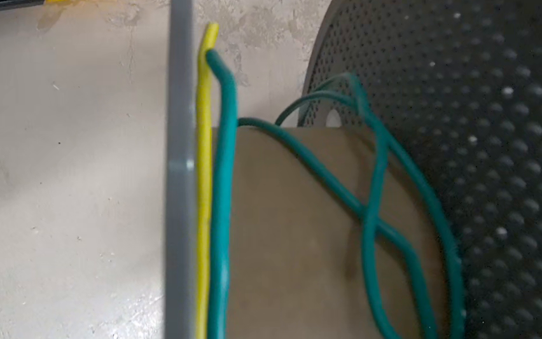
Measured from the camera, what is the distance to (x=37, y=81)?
37.2cm

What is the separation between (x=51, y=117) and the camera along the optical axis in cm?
37.6

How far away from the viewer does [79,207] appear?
38.7cm

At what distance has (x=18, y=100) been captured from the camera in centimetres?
35.7

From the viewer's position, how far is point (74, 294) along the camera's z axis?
37.4cm

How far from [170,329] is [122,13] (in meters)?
0.458

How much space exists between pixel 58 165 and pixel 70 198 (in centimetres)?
3.2

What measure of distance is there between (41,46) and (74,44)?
3.3 cm

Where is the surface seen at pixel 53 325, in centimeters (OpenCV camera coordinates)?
(-19.2, 12.8, 35.9)

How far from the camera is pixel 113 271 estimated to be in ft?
1.319

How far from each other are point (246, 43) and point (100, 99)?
226 millimetres

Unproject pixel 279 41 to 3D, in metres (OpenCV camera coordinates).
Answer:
(0.007, -0.174, 0.608)

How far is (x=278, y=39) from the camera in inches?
23.93

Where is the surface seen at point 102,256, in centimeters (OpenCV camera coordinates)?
(-16.4, 7.8, 39.6)

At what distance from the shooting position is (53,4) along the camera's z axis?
0.389 meters

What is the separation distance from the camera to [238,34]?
55.7 cm

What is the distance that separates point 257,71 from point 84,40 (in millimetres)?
237
